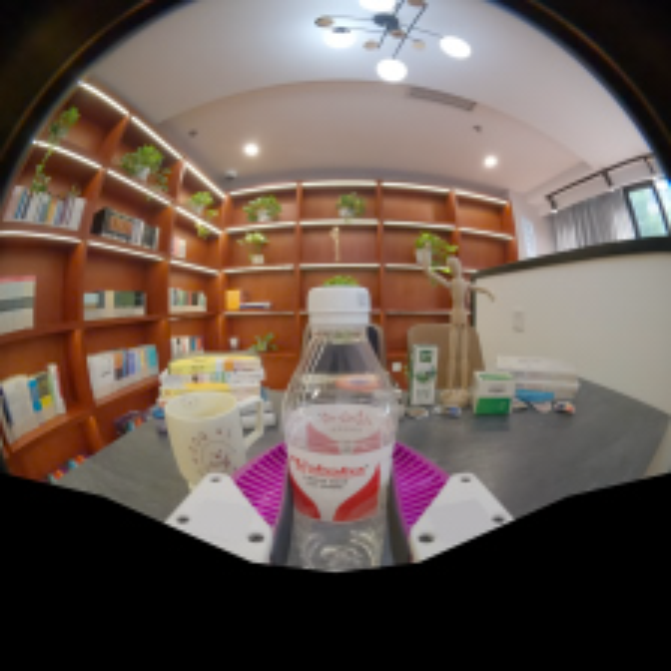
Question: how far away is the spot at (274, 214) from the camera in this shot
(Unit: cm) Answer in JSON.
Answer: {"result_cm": 234.2}

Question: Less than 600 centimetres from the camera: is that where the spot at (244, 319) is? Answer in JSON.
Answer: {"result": true}

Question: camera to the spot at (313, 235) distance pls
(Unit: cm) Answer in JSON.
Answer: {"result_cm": 250.6}

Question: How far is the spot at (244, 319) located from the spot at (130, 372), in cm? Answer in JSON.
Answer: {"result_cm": 147.3}

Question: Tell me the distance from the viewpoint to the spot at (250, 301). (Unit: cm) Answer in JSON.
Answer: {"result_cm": 259.6}

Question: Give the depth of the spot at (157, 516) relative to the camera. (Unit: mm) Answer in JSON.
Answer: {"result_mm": 172}

